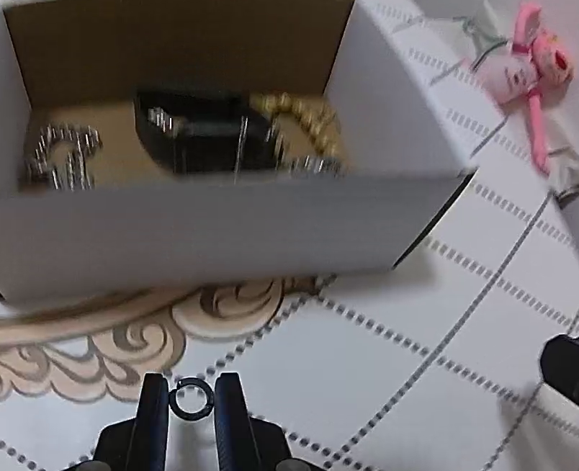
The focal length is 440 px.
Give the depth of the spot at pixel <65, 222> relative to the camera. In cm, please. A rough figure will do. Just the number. 12
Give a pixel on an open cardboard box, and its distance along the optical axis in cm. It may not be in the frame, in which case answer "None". <185, 235>, 14 centimeters
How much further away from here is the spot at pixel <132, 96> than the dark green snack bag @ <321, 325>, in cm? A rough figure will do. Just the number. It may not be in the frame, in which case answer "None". None
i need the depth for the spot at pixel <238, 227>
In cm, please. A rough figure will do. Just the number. 14
